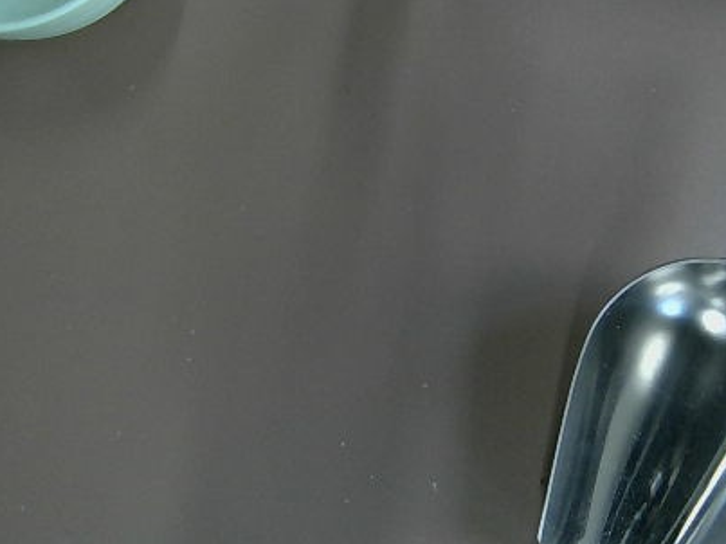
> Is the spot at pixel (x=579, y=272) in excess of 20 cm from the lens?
Yep
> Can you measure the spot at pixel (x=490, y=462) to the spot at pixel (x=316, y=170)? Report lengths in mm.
Roughly 148 mm
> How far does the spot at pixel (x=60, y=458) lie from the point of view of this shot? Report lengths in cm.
Roughly 37.9 cm
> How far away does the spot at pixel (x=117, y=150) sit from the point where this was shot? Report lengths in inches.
Roughly 15.2 in
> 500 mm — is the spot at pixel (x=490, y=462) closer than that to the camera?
Yep
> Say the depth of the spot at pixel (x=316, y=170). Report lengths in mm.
Roughly 372 mm
